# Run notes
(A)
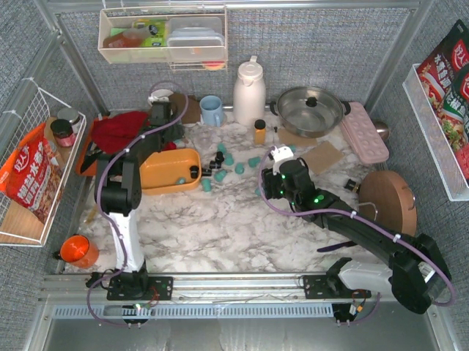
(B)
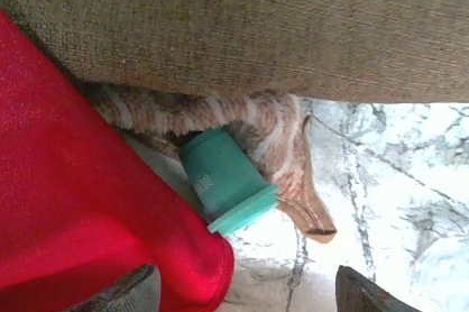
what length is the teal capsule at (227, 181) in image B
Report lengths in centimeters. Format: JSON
{"answer_cm": 4.4}
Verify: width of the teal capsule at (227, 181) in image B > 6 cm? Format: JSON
{"answer": false}
